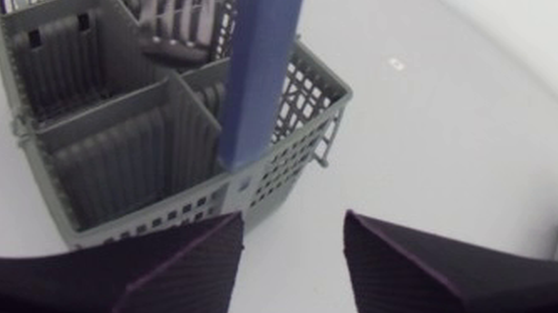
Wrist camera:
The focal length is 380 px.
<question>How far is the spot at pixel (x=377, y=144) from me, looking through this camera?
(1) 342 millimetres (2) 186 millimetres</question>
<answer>1</answer>
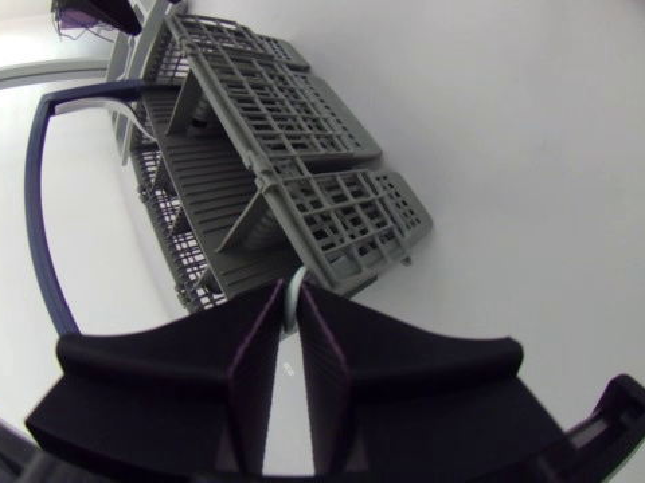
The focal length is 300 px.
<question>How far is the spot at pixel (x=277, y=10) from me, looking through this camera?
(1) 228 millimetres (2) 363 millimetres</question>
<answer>1</answer>
